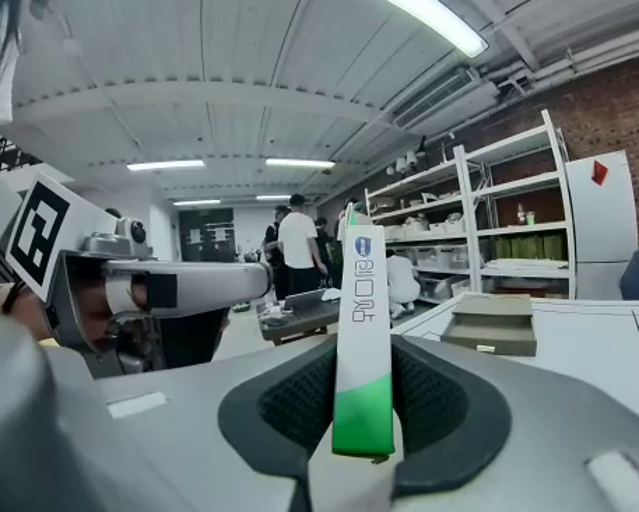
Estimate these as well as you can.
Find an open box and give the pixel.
(491, 322)

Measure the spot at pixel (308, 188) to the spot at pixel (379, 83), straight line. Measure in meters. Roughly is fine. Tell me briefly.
roughly 3.8 metres

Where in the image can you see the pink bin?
The camera can't see the pink bin from here.

